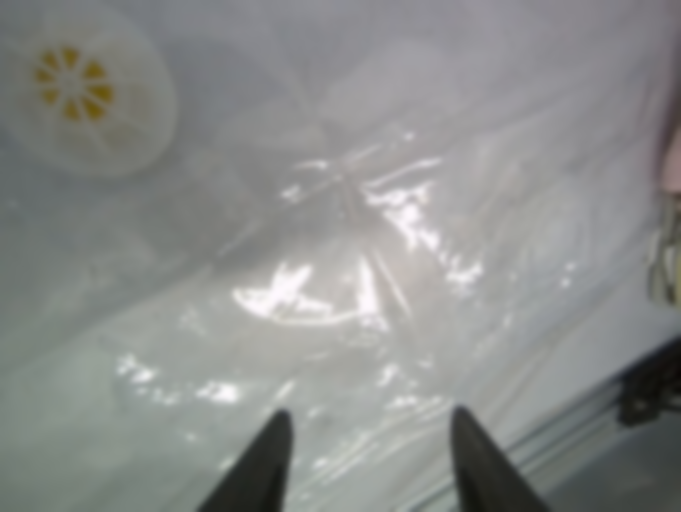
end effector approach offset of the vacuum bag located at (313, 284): 2.7 inches
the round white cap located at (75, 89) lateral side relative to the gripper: Left
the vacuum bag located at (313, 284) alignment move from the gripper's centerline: 0.9 inches to the left and 0.3 inches up
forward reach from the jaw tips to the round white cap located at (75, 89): 2.1 inches
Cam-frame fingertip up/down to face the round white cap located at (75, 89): Up
